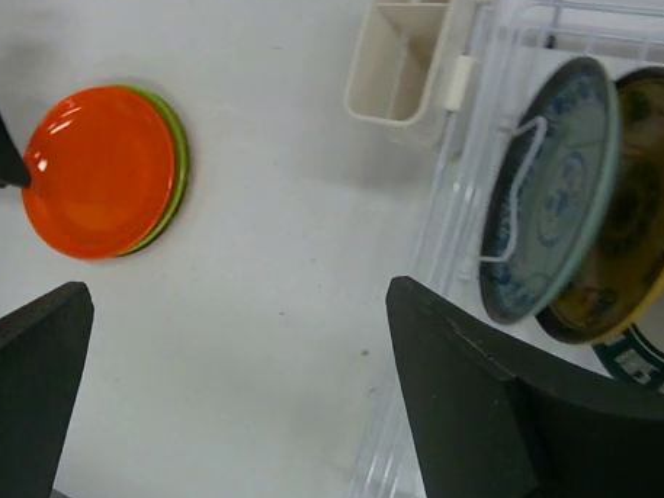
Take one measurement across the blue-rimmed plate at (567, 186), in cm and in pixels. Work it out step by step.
True size ≈ 13.8 cm
Edge pixels: (509, 322), (596, 59)
Apparent size = sqrt((596 - 509)^2 + (322 - 59)^2) = 277 px
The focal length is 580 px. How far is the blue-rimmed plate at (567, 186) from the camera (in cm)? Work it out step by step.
Distance = focal length * true size / apparent size = 580 * 13.8 / 277 = 28.9 cm
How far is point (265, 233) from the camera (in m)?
0.458
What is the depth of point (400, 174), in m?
0.421
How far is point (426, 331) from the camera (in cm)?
11.6
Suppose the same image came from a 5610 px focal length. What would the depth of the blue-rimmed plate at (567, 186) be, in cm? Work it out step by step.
Distance = focal length * true size / apparent size = 5610 * 13.8 / 277 = 279.5 cm
